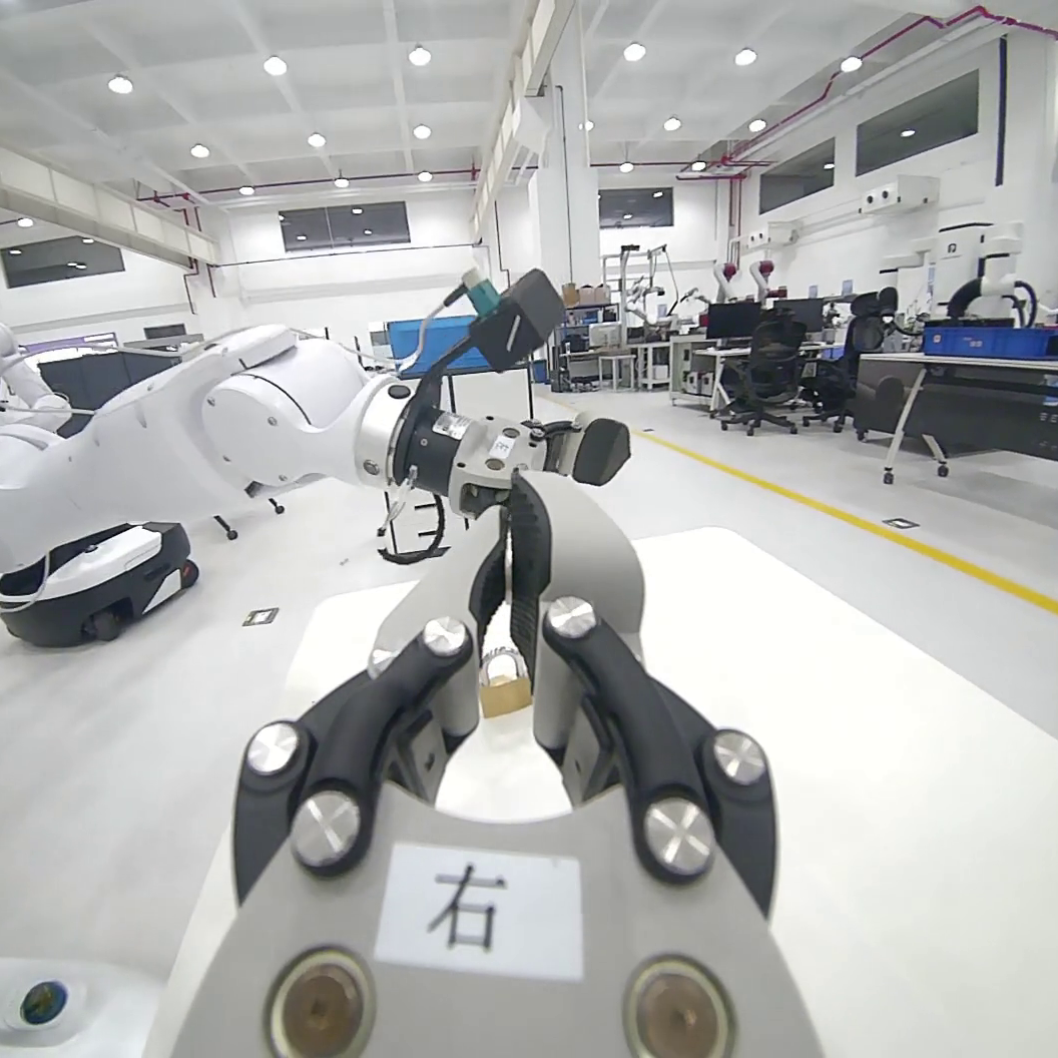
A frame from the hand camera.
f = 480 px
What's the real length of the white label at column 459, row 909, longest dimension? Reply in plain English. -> Probably 2.2cm.
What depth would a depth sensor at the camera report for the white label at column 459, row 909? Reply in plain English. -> Maybe 5.0cm.
